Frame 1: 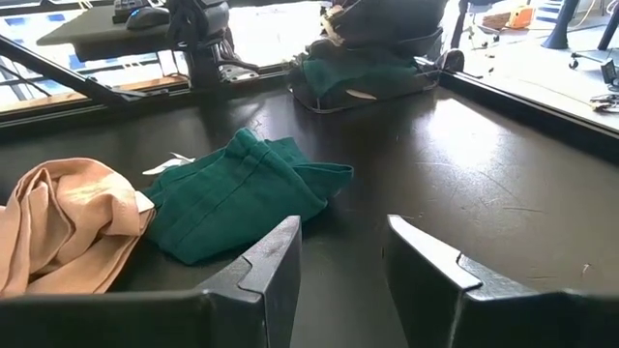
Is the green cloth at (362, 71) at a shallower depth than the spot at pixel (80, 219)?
No
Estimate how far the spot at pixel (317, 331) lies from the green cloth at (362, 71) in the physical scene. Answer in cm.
34.8 centimeters
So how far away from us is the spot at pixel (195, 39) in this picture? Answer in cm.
45.9 centimeters
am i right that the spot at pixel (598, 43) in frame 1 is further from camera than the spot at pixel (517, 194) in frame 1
Yes
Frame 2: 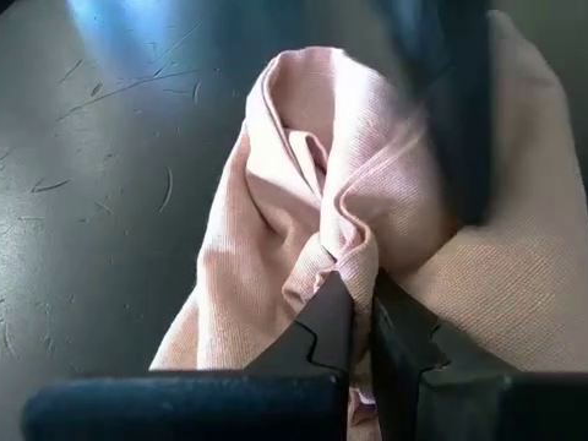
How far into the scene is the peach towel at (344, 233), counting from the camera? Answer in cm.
9.3 centimeters
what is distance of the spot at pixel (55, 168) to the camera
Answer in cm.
17.9 centimeters
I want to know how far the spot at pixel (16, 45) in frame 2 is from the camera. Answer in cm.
25.3 centimeters
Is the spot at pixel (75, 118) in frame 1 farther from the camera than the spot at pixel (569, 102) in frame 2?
Yes
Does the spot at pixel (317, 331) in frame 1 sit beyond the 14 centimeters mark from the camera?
Yes
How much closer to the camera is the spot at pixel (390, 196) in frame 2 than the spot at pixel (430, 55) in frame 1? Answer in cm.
37.9 centimeters
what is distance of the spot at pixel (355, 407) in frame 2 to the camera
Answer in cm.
9.7 centimeters
